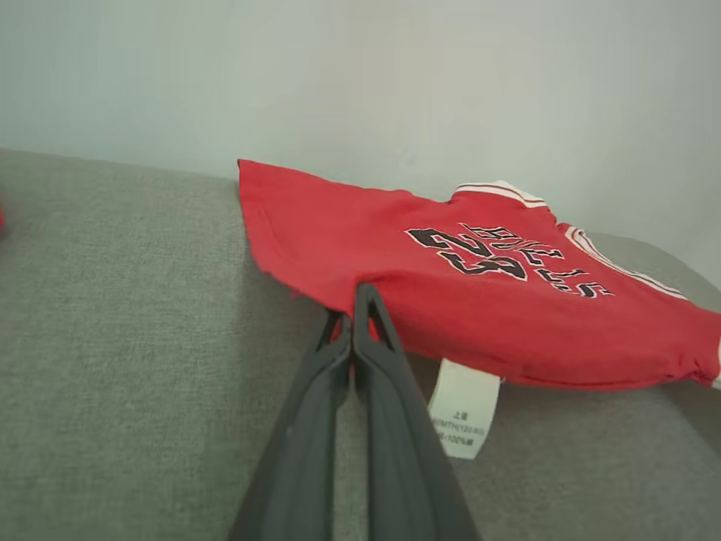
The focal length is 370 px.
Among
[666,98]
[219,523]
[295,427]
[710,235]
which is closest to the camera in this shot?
[295,427]

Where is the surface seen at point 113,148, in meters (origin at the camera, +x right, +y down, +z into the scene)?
(-0.283, -0.140, 0.401)

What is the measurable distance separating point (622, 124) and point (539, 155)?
0.15 m

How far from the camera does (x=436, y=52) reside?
0.44 m

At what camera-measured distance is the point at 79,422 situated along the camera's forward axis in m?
0.13

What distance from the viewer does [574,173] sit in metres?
0.63

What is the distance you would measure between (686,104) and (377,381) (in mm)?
818

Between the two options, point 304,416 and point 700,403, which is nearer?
point 304,416

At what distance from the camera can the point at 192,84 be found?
0.39 m

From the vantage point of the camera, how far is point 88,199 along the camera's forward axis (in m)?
0.23

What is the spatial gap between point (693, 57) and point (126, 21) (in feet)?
2.58

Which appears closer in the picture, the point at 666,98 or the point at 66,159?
the point at 66,159

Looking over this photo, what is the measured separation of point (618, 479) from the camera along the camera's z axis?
0.627 ft

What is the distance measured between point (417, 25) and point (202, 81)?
0.25 meters

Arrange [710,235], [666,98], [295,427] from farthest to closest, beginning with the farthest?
1. [710,235]
2. [666,98]
3. [295,427]

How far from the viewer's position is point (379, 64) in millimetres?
433

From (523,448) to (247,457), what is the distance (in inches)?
5.32

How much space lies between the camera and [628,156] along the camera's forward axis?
639 millimetres

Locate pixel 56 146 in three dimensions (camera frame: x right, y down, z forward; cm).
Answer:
(-33.8, -13.7, 38.2)

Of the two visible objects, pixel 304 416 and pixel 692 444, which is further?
pixel 692 444

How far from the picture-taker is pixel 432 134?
0.51 meters

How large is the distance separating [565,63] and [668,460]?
50.3 cm

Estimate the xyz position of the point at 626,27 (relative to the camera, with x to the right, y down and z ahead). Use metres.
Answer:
(0.370, -0.337, 0.494)
